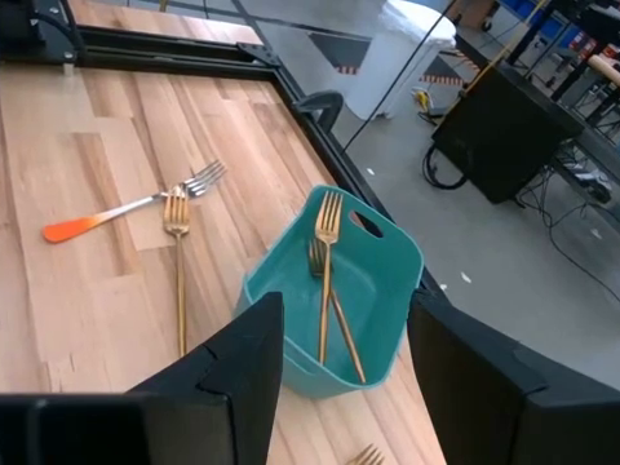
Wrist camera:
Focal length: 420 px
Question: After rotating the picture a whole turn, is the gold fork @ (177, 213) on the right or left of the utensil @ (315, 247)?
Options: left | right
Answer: left

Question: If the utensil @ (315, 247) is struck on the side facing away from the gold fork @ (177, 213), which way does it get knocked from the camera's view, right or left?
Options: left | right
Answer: left

